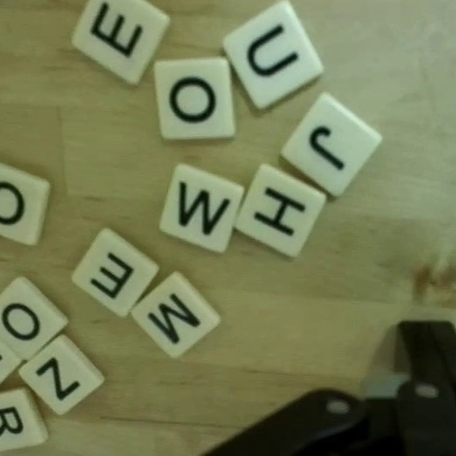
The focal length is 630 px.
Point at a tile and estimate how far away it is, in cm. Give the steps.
Location: (267, 46)
Edge pixels: (238, 74), (306, 35)
Span in the image = √((306 - 238)² + (74 - 35)²) = 78 px
Actual span ≈ 1.9 cm
Depth = focal length · actual span / span in the image = 630 · 1.9 / 78 = 15.3 cm
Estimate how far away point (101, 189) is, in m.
0.171
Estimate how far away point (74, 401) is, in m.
0.188
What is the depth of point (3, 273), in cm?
18.2
